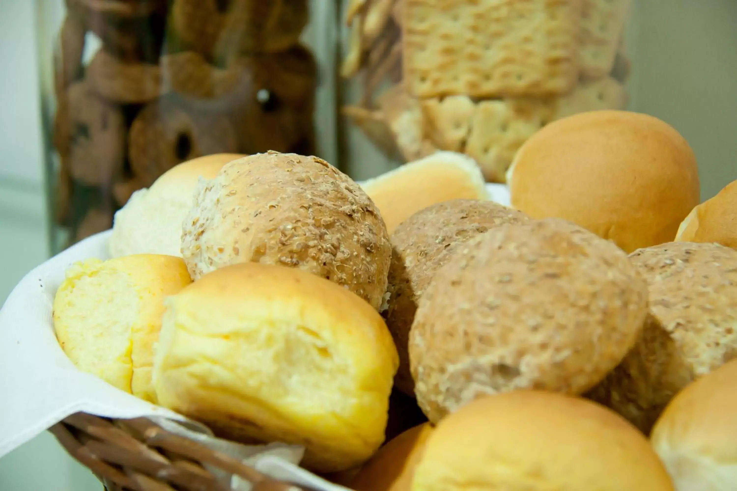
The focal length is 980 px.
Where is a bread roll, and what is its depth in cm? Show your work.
Position in the image: (278, 362)
Edges: (165, 320), (386, 402)
Size in the image = sqrt((386 - 165)**2 + (402 - 320)**2) = 236 px
Real size ~ 7.5 cm
Distance from the camera = focal length * real size / size in the image = 980 * 7.5 / 236 = 31.1 cm
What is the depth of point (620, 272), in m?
0.310
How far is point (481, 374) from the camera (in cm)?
30.8
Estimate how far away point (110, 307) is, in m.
0.373
